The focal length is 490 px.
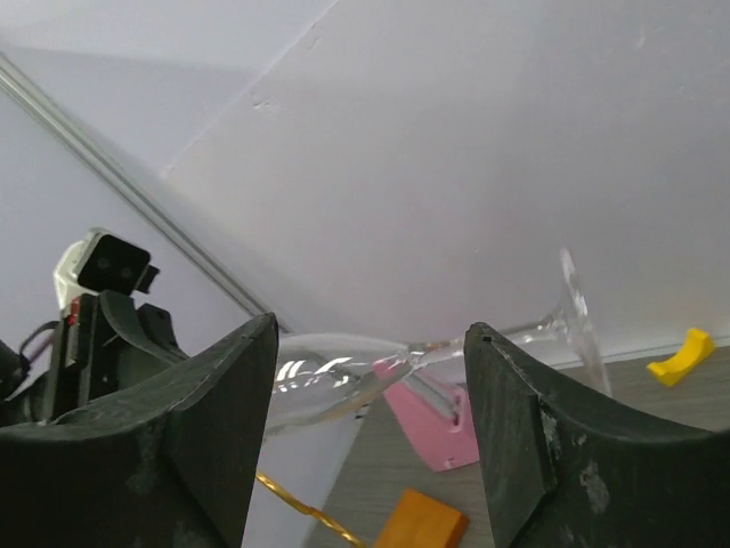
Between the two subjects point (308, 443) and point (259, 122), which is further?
point (308, 443)

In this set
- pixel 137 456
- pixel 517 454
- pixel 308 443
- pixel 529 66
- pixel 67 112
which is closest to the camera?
pixel 137 456

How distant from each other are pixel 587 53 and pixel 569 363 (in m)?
0.441

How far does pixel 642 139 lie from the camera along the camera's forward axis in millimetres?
491

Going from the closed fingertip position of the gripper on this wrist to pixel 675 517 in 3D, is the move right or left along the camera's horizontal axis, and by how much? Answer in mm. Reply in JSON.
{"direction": "right", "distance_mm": 31}

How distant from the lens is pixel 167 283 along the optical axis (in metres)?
0.891

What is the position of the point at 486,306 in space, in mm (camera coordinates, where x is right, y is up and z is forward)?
(184, -49, 744)

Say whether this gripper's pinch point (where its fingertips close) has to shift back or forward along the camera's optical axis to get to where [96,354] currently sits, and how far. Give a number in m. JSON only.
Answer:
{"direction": "forward", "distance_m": 0.151}

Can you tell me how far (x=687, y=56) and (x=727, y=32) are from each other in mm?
32

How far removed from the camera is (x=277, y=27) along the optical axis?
0.577 metres

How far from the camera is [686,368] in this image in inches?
22.95

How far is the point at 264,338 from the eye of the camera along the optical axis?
13.3 centimetres

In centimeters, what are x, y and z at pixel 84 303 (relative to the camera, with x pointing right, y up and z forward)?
(-18.1, -1.9, 32.2)

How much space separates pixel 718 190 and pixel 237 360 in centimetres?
55.7

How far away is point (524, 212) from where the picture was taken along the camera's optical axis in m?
0.608

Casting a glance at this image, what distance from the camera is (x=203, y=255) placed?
940 millimetres

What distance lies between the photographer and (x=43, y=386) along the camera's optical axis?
31.4 cm

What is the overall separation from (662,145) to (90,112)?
2.707 ft

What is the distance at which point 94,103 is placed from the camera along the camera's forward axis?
790 millimetres

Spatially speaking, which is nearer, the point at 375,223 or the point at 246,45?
the point at 246,45

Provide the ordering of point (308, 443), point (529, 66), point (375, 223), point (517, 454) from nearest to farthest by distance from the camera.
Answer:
point (517, 454) → point (529, 66) → point (375, 223) → point (308, 443)

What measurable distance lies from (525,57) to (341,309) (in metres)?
0.540

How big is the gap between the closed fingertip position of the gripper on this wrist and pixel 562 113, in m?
0.452

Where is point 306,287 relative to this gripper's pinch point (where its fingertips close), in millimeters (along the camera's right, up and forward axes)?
(-107, -6, 747)

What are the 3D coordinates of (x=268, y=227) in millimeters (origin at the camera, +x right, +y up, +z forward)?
(-160, 77, 827)

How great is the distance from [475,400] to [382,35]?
1.630 ft

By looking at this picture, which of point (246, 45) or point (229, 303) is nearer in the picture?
point (246, 45)
